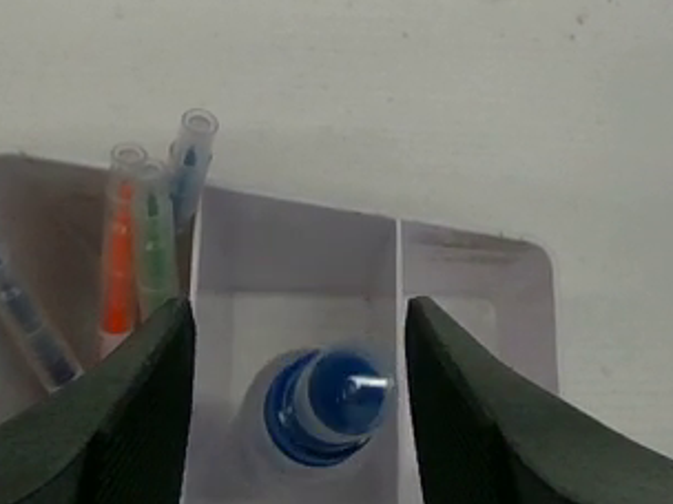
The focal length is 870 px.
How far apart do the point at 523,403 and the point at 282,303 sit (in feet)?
0.696

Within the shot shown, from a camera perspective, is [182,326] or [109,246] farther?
[109,246]

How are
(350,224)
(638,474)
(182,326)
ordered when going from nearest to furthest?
1. (638,474)
2. (182,326)
3. (350,224)

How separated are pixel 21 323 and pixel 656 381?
0.733ft

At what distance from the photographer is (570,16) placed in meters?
0.351

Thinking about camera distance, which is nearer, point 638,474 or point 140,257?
point 638,474

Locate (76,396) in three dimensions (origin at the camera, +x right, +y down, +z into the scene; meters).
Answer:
(-0.031, 0.017, 0.103)

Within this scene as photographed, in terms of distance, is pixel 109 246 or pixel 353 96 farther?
pixel 353 96

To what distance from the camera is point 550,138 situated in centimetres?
33.7

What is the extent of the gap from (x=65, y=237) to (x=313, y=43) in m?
0.169

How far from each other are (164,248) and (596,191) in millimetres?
193

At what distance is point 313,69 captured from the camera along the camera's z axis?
340 millimetres

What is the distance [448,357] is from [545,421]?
24 mm

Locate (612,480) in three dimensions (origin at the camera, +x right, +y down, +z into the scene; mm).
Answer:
(24, 20, 78)

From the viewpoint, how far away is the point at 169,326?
0.436 ft

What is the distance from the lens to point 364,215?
22.5 cm

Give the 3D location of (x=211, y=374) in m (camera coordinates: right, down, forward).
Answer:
(-0.043, 0.042, 0.302)

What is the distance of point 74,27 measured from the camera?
1.111ft

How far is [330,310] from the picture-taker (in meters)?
0.309

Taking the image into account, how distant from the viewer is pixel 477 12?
13.76 inches

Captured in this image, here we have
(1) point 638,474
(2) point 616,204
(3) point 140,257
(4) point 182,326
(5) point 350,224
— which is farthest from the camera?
(2) point 616,204

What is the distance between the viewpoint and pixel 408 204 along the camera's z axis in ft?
1.075

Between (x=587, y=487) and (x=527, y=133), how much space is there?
27.4cm
